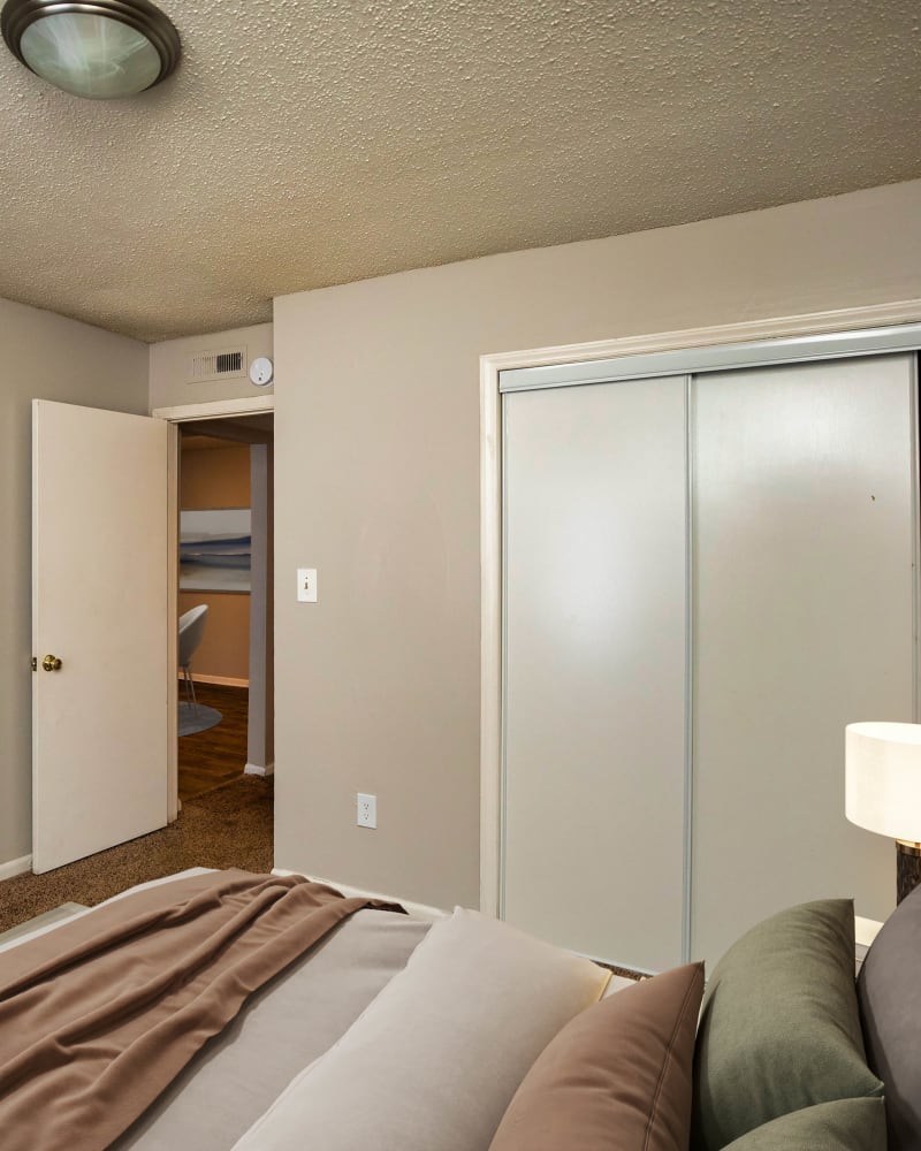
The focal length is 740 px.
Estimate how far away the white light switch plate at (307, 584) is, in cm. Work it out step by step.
Edges: (307, 568), (307, 603)
Actual size ≈ 14.6 cm
Size in the image = 603 - 568 = 35 px
Distance from the camera = focal length · actual size / size in the image = 740 · 14.6 / 35 = 308.7 cm
